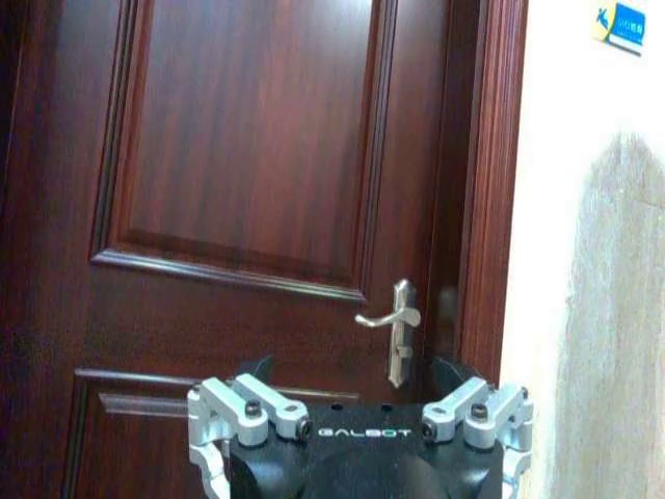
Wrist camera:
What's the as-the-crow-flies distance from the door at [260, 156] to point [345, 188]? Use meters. Roughly 0.148 m.
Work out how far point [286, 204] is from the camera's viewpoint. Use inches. Roughly 22.1 in.
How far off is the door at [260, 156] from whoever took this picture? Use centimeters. Roughly 55.3 cm.
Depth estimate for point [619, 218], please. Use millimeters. Roughly 605 mm.
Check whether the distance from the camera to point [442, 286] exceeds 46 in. No.
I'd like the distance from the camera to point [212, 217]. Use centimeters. Roughly 53.2 cm.
